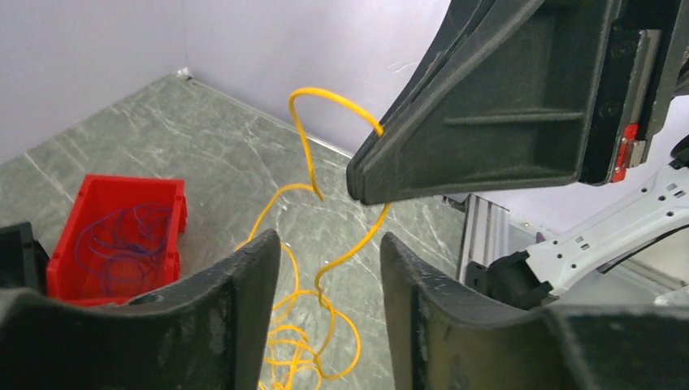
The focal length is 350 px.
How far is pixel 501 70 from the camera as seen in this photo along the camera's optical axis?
0.112 m

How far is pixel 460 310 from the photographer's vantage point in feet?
0.231

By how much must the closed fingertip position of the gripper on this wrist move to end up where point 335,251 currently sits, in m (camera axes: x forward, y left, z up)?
(0.426, 0.006, -0.071)

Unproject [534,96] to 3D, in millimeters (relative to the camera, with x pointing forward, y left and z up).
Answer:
(121, -66, 35)

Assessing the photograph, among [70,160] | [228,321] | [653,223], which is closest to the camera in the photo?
[228,321]

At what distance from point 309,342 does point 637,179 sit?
2.083 feet

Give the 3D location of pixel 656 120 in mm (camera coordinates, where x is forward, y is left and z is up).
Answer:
(116, -104, 26)

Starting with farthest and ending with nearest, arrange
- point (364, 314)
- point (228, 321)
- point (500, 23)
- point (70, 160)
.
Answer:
point (70, 160) > point (364, 314) > point (500, 23) > point (228, 321)

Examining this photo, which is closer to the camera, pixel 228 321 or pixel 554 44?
pixel 228 321

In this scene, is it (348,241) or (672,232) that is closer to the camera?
(672,232)

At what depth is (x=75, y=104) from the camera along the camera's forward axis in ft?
1.915

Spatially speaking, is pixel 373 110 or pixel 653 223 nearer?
pixel 653 223

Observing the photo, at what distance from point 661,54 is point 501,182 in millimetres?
61

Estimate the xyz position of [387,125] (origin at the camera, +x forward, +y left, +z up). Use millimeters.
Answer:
(111, -14, 23)

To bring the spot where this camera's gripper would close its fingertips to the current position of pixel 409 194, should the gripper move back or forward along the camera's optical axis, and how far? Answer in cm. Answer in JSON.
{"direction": "back", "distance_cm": 3.7}

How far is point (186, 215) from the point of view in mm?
498

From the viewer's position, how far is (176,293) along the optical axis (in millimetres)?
82

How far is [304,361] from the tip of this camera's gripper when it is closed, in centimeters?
35.9

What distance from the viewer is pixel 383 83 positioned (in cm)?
67.3

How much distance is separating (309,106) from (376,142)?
0.683 metres

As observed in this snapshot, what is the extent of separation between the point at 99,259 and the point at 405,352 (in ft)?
1.647

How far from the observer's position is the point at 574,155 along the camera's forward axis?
0.397 feet

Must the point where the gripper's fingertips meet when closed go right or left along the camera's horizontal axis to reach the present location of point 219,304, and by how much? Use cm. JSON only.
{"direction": "left", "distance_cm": 2.2}

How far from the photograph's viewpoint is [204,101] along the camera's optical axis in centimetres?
73.5

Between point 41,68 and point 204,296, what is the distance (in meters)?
0.628

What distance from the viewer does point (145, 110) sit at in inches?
26.27

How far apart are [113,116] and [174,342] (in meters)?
0.722
